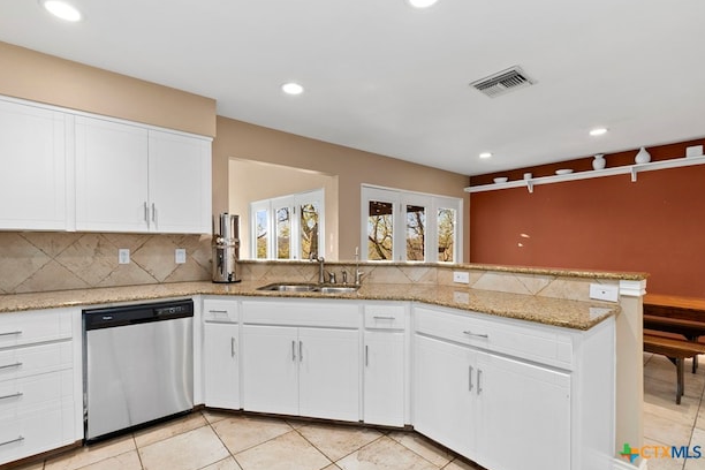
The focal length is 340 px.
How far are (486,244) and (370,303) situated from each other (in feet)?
14.6

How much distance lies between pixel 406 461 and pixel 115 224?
2478 mm

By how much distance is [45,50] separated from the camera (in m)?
2.13

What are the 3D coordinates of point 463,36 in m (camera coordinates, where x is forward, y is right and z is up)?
(1.99, 0.66, 1.17)

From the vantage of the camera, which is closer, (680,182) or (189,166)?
(189,166)

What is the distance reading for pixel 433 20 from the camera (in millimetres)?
1841

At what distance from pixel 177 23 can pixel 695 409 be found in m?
4.49

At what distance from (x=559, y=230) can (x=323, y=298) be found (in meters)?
4.41

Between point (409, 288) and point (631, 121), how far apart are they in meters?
2.95

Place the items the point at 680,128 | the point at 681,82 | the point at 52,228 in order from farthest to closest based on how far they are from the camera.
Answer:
the point at 680,128 > the point at 681,82 > the point at 52,228

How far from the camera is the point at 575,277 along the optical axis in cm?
202

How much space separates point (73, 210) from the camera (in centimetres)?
225

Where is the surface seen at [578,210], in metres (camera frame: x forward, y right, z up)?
(4.92, 3.28, 0.36)

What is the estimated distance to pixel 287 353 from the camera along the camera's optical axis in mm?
2340

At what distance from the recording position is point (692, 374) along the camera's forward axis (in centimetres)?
330

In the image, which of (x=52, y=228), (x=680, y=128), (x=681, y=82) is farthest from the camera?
(x=680, y=128)

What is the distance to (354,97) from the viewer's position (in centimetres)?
286

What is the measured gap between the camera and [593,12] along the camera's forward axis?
70.1 inches

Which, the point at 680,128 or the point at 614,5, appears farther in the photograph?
the point at 680,128

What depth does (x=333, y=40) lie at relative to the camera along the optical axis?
2.04m

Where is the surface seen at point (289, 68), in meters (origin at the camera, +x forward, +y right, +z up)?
(2.38, -0.45, 1.18)

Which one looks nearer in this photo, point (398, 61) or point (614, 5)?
point (614, 5)

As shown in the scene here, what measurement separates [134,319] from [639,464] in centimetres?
302
